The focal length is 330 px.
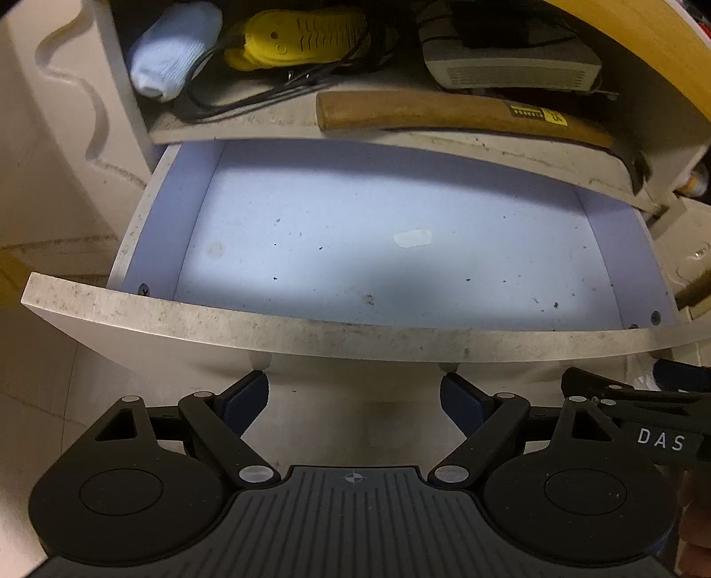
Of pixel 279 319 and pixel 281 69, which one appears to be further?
pixel 281 69

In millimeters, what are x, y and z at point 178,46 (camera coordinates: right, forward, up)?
(-106, 136, 154)

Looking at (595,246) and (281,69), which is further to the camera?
(595,246)

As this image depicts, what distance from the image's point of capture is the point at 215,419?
0.081 m

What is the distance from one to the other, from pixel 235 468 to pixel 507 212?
0.303 meters

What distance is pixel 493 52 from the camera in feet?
0.595

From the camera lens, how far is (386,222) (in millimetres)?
260

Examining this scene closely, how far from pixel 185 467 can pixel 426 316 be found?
19.5 cm

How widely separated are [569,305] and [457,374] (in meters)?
0.190

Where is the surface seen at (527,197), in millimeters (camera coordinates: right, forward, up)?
(179, 294, 105)

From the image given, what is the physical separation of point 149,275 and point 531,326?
277 mm

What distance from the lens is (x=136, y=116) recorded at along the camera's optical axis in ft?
0.509

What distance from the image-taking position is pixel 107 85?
0.122 meters

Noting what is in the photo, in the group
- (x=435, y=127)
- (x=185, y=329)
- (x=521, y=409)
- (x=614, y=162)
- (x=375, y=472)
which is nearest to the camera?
(x=375, y=472)

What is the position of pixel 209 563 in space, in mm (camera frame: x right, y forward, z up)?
(-22, 35, -40)

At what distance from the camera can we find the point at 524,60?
0.176 metres

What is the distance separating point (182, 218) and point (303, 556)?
23.9 cm

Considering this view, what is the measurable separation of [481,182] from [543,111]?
4.24 inches

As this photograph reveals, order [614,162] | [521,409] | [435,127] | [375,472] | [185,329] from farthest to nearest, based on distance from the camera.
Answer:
[614,162] → [435,127] → [185,329] → [521,409] → [375,472]

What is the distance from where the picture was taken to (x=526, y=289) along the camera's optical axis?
0.249 m

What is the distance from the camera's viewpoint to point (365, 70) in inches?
8.36

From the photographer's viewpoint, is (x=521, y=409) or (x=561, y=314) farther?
(x=561, y=314)

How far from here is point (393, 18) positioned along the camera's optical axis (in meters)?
0.194
